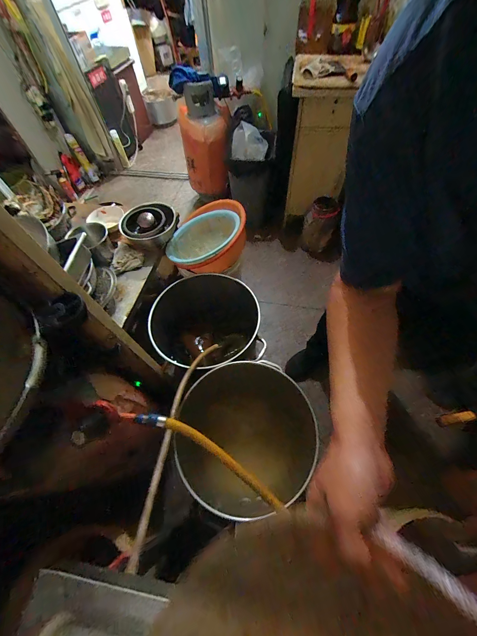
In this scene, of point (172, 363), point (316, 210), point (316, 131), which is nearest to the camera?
point (172, 363)

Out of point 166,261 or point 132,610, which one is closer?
point 132,610

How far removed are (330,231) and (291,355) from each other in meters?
0.873

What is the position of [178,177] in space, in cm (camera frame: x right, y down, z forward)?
(-53.4, -125.9, 222.1)

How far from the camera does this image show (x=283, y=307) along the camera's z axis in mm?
1453

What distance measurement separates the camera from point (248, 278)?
168.2cm

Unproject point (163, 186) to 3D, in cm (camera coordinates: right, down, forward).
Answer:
(-64.3, -112.0, 211.8)

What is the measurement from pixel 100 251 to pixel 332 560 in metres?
1.158

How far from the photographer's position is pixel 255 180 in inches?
59.29

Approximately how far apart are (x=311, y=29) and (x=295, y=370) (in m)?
1.761

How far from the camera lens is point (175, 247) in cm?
115.3

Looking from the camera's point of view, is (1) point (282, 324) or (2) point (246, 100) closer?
(1) point (282, 324)

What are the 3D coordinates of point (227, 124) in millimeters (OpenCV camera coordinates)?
(-71, -1262, 1615)

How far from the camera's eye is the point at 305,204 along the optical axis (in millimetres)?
1752

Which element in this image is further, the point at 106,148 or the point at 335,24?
the point at 106,148

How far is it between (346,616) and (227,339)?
91.7cm

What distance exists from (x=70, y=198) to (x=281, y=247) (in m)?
1.858

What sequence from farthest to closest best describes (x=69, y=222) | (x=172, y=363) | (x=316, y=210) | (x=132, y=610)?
(x=316, y=210)
(x=69, y=222)
(x=172, y=363)
(x=132, y=610)

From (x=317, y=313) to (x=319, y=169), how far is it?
886 millimetres

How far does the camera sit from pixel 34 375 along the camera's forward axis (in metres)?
0.338

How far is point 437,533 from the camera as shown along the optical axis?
0.310 meters

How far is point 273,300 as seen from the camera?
4.883 ft

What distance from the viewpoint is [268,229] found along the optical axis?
1.824m
